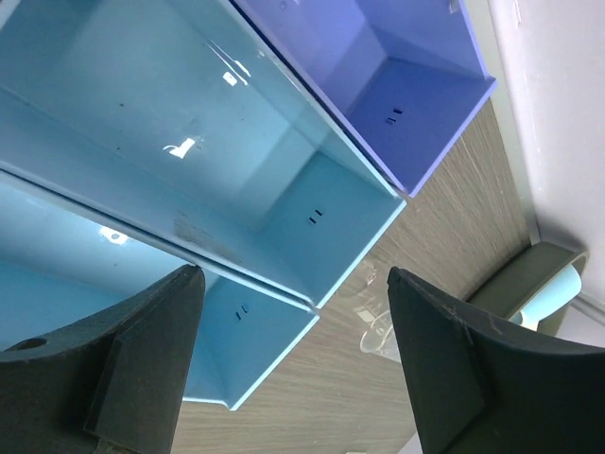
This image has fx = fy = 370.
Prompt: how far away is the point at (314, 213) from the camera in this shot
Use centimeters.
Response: roughly 23.0 cm

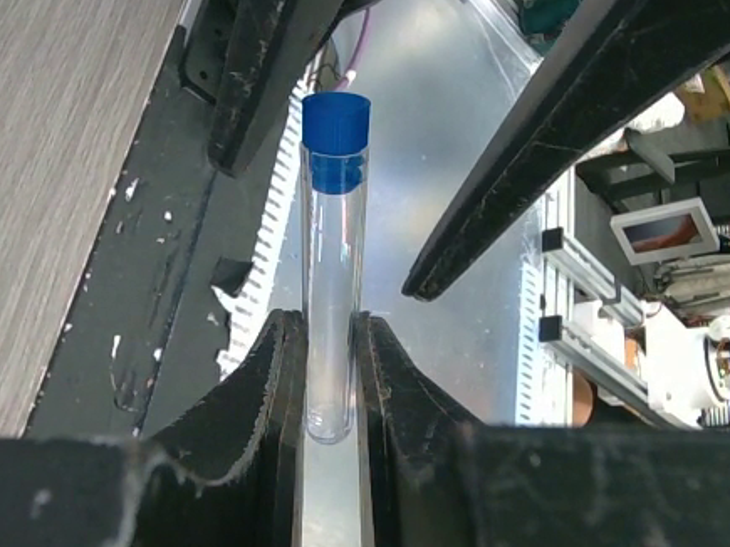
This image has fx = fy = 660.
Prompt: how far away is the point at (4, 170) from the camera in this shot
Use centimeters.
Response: roughly 33.8 cm

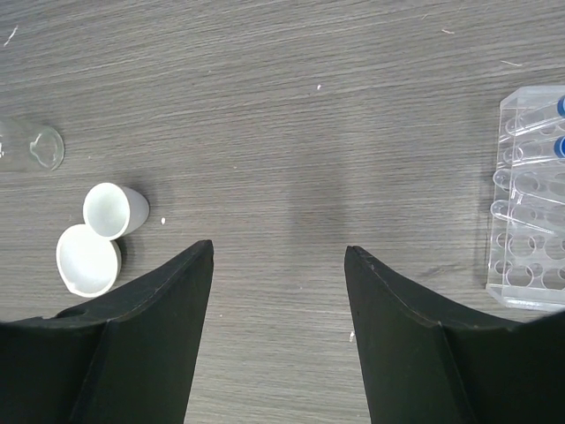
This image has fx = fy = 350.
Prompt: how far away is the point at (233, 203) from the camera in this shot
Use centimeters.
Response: roughly 28.7 cm

